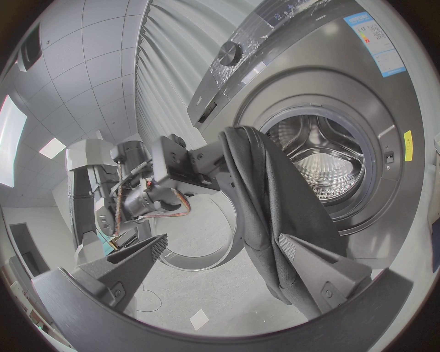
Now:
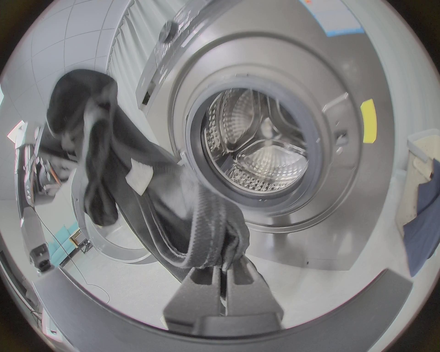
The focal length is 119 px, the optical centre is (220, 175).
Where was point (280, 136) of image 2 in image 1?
[326, 142]
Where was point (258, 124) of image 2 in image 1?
[307, 133]
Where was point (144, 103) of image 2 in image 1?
[200, 121]
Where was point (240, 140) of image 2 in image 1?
[289, 147]
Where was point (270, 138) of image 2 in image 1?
[318, 145]
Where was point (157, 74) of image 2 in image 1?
[220, 95]
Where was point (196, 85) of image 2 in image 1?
[265, 108]
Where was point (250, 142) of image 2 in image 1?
[299, 149]
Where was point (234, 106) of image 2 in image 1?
hidden
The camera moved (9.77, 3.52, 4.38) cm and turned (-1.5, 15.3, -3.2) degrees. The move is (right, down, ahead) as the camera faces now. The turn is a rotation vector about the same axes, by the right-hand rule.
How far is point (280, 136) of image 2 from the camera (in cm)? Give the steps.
Match in image 1: (326, 142)
Lens distortion: too large to triangulate
Depth by eye ~ 43.5 cm
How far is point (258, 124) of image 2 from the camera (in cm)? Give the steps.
Match in image 1: (307, 133)
Lens distortion: too large to triangulate
Depth by eye ~ 45.2 cm
